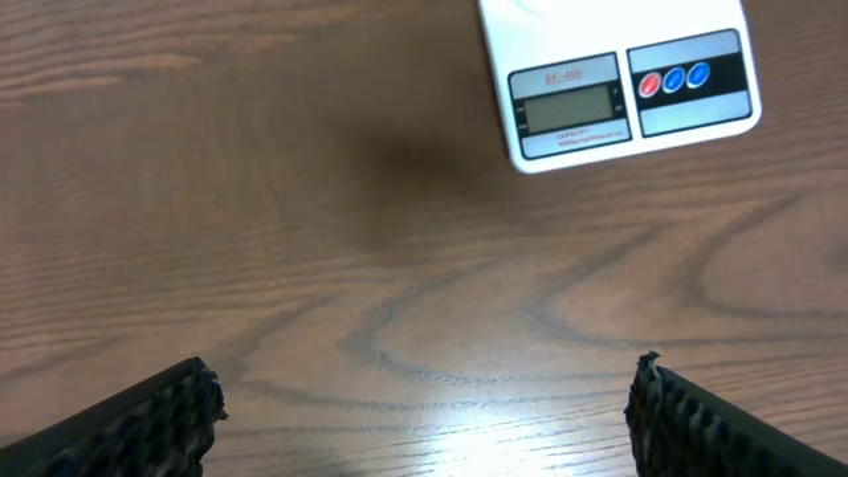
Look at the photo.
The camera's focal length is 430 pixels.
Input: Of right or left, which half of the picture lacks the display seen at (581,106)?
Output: left
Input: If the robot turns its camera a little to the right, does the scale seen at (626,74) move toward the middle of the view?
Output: yes
